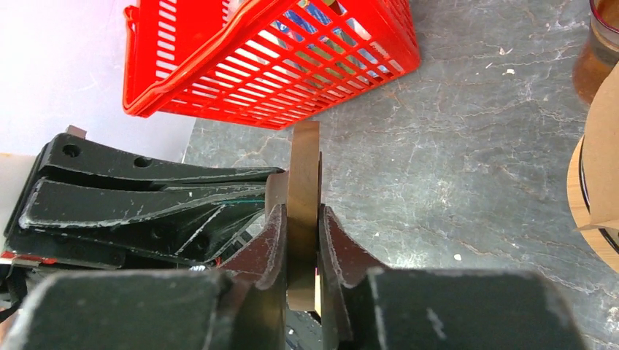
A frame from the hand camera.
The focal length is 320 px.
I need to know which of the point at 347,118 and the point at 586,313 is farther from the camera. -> The point at 347,118 is more distant.
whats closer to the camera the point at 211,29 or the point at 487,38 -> the point at 487,38
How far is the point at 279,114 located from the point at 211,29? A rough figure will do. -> Best guess: 19cm.
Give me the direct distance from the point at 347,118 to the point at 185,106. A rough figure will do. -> Straight line: 22cm.
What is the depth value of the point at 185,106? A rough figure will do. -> Looks like 38cm.
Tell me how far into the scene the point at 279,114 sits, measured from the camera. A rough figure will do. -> The point at 279,114 sits about 46cm away.
